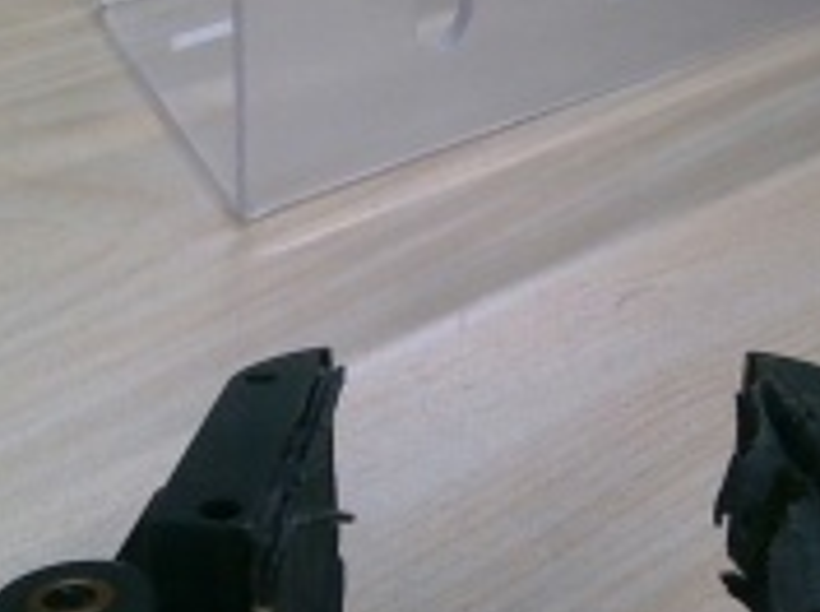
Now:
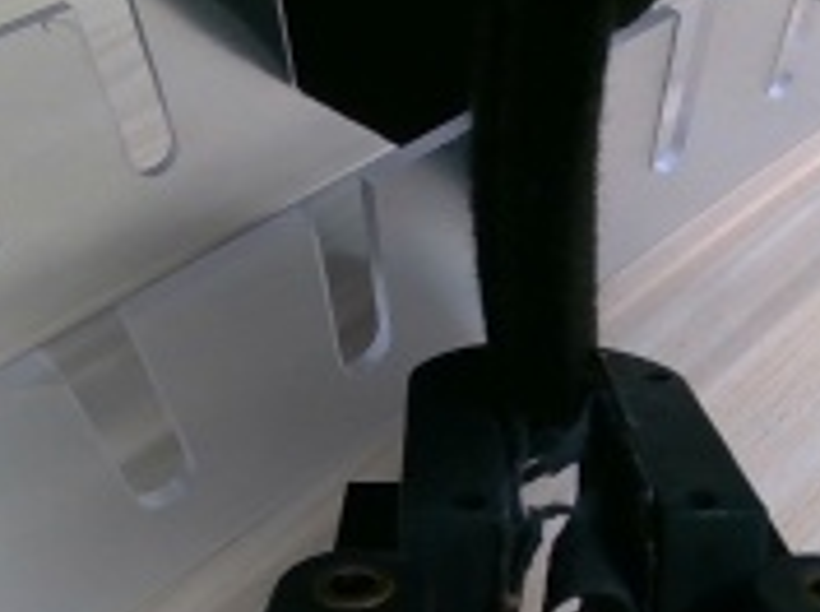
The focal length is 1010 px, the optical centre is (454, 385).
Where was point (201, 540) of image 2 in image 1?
[590, 64]
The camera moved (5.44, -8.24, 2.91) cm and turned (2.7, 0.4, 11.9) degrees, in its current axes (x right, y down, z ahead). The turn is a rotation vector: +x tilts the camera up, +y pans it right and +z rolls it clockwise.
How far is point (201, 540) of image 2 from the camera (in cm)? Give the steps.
In image 1: (590, 64)
Lens distortion: small
Without the rotation = (590, 64) rotated by (-2.7, -0.4, -11.9) degrees = (518, 96)
Disparity in y = 96 − 540 = -444 px
Pixels from centre = 96 − 385 = -289 px
Depth = (focal length × move down − pixels from centre × move ahead) / disparity = (1010 × (-8.24) − (-289) × 2.91) / (-444) = (-8322.4 − (-840.99)) / (-444) = -7481.41 / (-444) = 16.9 cm
